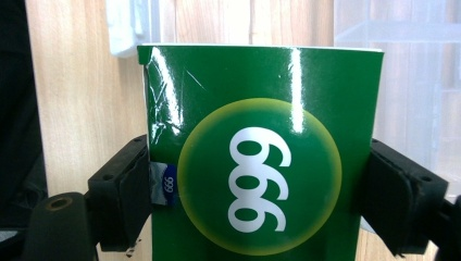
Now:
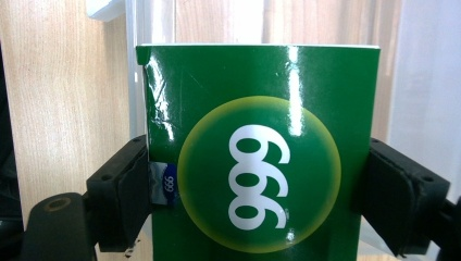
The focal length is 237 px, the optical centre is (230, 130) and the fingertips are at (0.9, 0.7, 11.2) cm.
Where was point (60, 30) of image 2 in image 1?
[82, 62]
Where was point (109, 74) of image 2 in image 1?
[123, 96]
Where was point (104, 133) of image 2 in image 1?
[120, 145]
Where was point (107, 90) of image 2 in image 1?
[121, 109]
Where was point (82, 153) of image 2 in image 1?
[101, 163]
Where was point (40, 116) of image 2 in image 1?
[66, 133]
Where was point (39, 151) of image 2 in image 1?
[65, 162]
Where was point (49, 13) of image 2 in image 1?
[74, 49]
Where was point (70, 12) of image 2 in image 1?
[91, 47]
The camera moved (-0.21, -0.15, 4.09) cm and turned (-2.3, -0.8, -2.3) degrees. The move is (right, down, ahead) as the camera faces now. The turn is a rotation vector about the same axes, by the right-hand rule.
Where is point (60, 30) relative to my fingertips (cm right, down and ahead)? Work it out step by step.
Match in image 1: (82, 62)
Lens distortion: small
Without the rotation = (82, 62) rotated by (2.3, 0.8, 2.3) degrees = (88, 46)
Parallax in x = 88 - 60 = 28 px
Pixels from centre = 88 - 230 = -142 px
Depth = (focal length · move right - pixels from centre · move ahead) / parallax = (237 · (-0.21) - (-142) · 4.09) / 28 = (-49.77 - (-580.78)) / 28 = 531.01 / 28 = 19.0 cm
Right of the camera ≈ -13.8 cm
Down from the camera ≈ -8.1 cm
Offset = (right, down, depth) - fingertips = (-13.8, -8.1, 19.0) - (0.9, 0.7, 11.2) = (-14.7, -8.8, 7.8) cm
Would closing now pinch that exact spot? no
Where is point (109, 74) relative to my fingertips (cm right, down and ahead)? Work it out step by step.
Match in image 1: (123, 96)
Lens distortion: small
Without the rotation = (123, 96) rotated by (2.3, 0.8, 2.3) degrees = (128, 82)
Parallax in x = 128 - 109 = 19 px
Pixels from centre = 128 - 230 = -102 px
Depth = (focal length · move right - pixels from centre · move ahead) / parallax = (237 · (-0.21) - (-102) · 4.09) / 19 = (-49.77 - (-417.18)) / 19 = 367.41 / 19 = 19.3 cm
Right of the camera = (x - centre x) · depth / focal length = (109 - 230) · 19.3 / 237 = -9.9 cm
Down from the camera = (y - centre y) · depth / focal length = (74 - 130) · 19.3 / 237 = -4.6 cm
Offset = (right, down, depth) - fingertips = (-9.9, -4.6, 19.3) - (0.9, 0.7, 11.2) = (-10.8, -5.3, 8.1) cm
Would closing now pinch that exact spot? no
